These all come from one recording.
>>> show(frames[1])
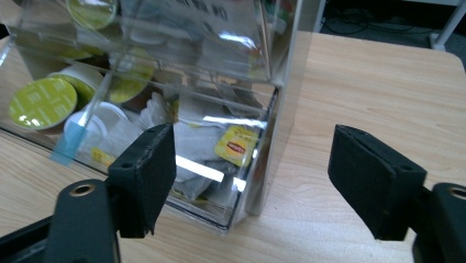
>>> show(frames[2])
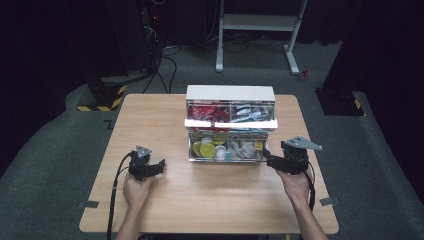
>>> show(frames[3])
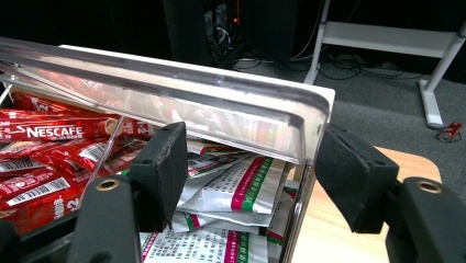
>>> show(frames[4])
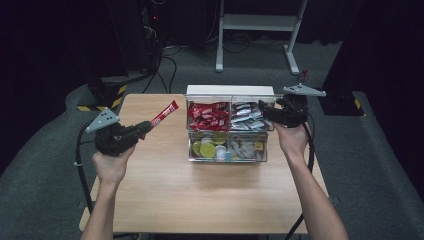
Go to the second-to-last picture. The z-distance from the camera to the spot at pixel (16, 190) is 15.0 cm.
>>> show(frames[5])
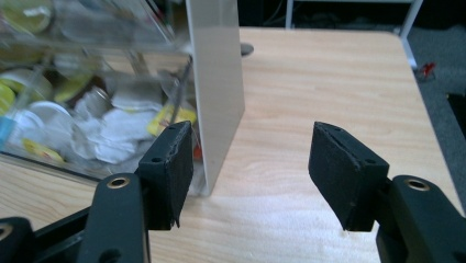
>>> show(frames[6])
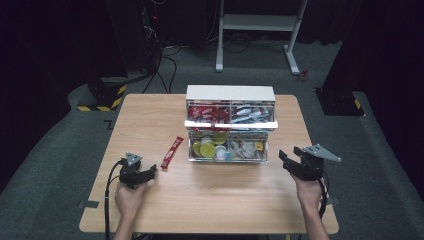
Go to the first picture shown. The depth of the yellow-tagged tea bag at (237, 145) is 17.9 cm.
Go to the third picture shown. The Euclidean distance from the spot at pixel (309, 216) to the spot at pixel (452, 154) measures 134.1 cm.
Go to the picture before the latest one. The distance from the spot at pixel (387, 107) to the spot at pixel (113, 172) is 29.4 cm.
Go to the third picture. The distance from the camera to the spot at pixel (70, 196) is 15.1 cm.
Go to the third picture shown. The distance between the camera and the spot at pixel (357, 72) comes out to 183.8 cm.
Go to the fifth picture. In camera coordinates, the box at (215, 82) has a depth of 19.4 cm.
